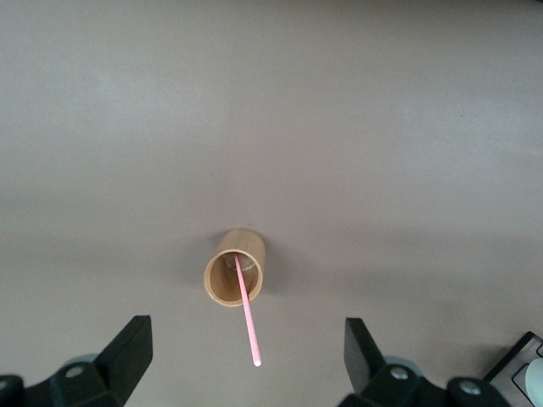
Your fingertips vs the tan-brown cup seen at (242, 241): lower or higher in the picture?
Lower
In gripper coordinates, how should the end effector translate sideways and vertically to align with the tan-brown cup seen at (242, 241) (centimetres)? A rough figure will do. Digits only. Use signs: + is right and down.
[-3, 3]
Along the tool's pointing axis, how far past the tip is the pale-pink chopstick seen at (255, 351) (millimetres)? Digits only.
196
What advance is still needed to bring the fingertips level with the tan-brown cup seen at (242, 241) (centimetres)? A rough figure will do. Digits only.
32
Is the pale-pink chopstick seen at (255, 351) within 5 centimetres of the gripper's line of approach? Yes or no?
No
